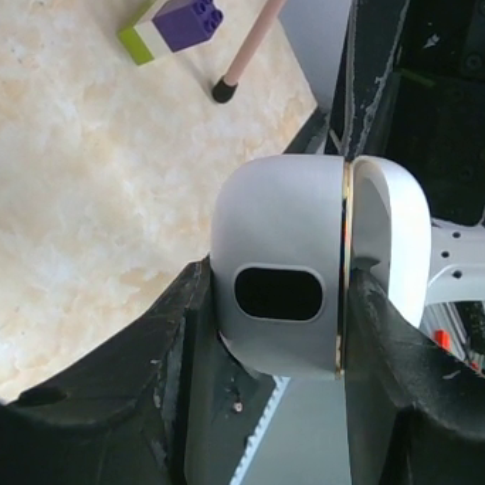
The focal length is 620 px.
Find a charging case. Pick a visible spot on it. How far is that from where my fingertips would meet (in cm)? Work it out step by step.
Where the fingertips would meet: pixel (278, 284), depth ≈ 14.9 cm
Charging case: pixel (319, 214), depth ≈ 12.4 cm
Forward = object depth - fingertip depth = 12.4 - 14.9 = -2.5 cm
Right of the fingertips ≈ 0.8 cm
Down from the fingertips ≈ -1.7 cm
Total distance = √(forward² + right² + down²) = √((-2.5)² + 0.8² + (-1.7)²) = 3.1 cm
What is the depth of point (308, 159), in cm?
13.3
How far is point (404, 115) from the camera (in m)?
0.216
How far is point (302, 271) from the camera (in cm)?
12.5
